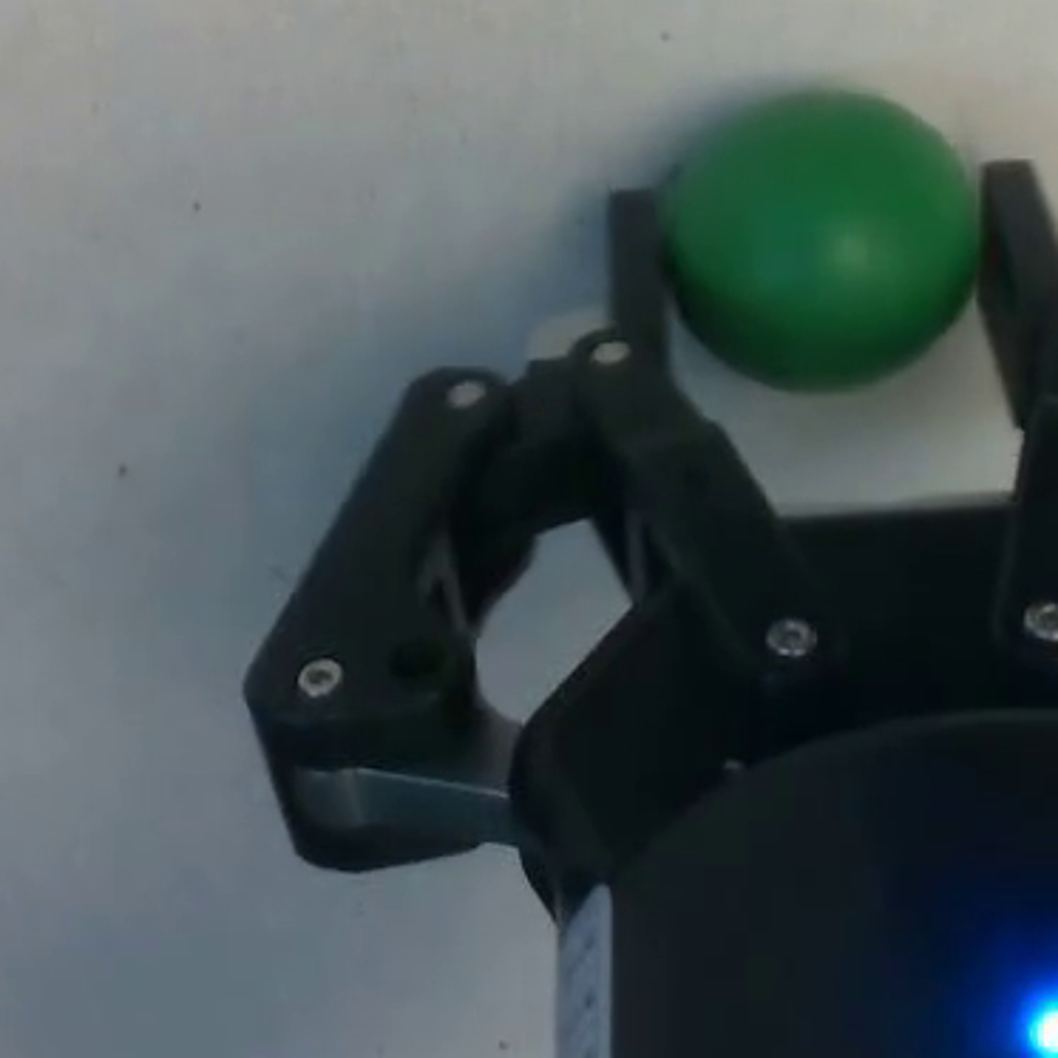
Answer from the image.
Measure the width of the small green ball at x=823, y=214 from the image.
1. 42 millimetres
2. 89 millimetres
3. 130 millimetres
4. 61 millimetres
1.
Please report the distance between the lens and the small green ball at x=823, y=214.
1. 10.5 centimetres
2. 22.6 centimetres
2.
